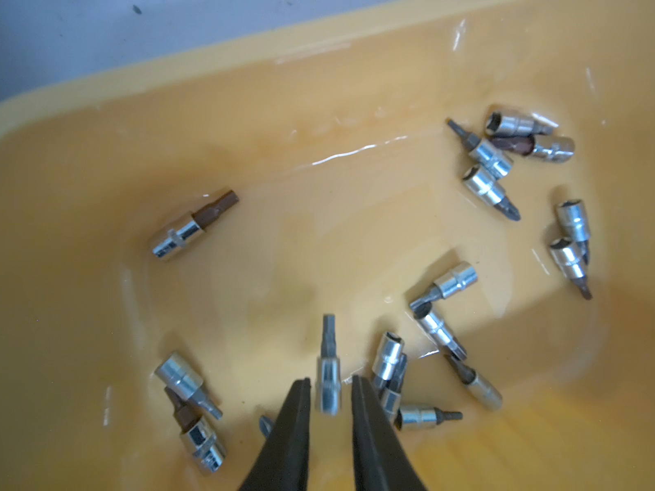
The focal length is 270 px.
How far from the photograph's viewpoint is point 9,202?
0.211 ft

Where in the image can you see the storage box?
(70,148)

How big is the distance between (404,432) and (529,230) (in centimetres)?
11.2

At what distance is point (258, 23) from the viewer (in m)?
0.119

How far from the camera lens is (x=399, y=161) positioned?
0.126 m

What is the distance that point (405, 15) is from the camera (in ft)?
0.202

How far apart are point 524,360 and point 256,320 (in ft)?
0.447

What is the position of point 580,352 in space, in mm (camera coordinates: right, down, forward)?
(132, 52, 143)

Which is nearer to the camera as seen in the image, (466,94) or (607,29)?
(607,29)

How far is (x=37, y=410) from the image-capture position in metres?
0.079

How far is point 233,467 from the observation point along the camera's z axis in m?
0.127

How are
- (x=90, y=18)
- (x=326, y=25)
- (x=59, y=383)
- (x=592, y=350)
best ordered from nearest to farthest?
(x=326, y=25)
(x=59, y=383)
(x=90, y=18)
(x=592, y=350)

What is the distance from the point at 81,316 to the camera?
0.319ft

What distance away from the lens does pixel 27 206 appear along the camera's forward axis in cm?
6.9

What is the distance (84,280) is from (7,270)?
0.027m

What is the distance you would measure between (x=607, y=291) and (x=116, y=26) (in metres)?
0.256

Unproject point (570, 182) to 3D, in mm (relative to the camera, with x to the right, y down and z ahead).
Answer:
(122, -30, 136)

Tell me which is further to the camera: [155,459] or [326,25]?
[155,459]
